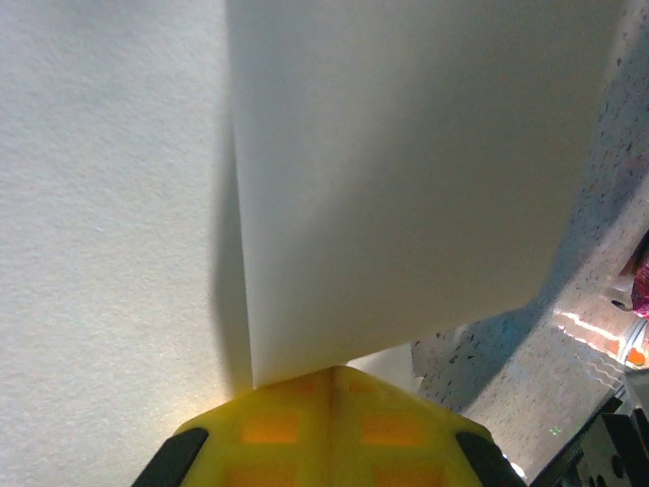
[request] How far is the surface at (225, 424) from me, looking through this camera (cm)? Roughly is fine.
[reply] The camera is 7 cm from the surface at (225, 424).
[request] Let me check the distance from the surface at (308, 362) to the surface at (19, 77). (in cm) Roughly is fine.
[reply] I'd say 7 cm.
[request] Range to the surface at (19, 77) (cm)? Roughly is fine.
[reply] That's 4 cm.
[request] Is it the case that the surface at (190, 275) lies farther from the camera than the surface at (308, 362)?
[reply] no
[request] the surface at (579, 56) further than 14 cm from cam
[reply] no
